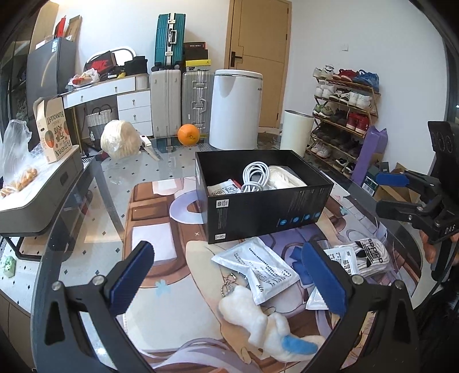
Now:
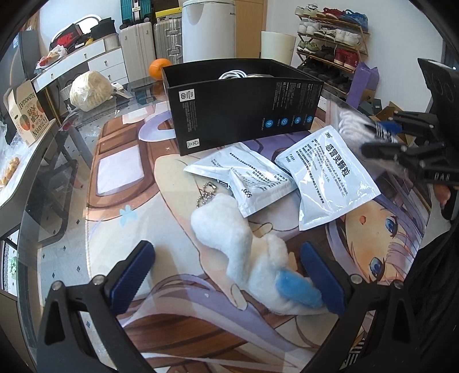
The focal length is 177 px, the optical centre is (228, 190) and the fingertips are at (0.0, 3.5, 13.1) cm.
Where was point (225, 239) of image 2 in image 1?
[246, 320]
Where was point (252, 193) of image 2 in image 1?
[264, 288]
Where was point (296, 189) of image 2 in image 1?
[297, 282]
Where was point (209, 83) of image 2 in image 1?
[240, 194]
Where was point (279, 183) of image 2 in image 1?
[284, 279]
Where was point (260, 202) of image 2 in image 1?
[269, 294]
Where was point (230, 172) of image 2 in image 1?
[249, 269]
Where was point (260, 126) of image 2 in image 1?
[275, 224]
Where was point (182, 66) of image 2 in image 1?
[214, 154]
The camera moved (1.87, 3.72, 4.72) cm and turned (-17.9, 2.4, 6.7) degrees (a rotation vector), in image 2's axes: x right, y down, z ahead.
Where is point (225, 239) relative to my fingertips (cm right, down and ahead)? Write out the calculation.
In image 1: (246, 320)
Lens distortion: too large to triangulate
Estimated depth ≈ 10.0 cm
Right of the camera = (x - centre x) × depth / focal length = (225 - 228) × 10.0 / 177 = -0.2 cm
Down from the camera = (y - centre y) × depth / focal length = (239 - 190) × 10.0 / 177 = 2.8 cm
From the fingertips = (right, down, depth) - fingertips = (-0.2, 2.8, 10.0) - (0.0, 3.5, 13.1) = (-0.2, -0.7, -3.1) cm
Between the fingers? maybe
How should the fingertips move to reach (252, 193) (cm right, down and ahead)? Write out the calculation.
In image 1: (264, 288)
Lens distortion: too large to triangulate
Estimated depth ≈ 12.1 cm
Right of the camera = (x - centre x) × depth / focal length = (252 - 228) × 12.1 / 177 = 1.6 cm
Down from the camera = (y - centre y) × depth / focal length = (193 - 190) × 12.1 / 177 = 0.2 cm
From the fingertips = (right, down, depth) - fingertips = (1.6, 0.2, 12.1) - (0.0, 3.5, 13.1) = (1.6, -3.3, -1.0) cm
Between the fingers? no
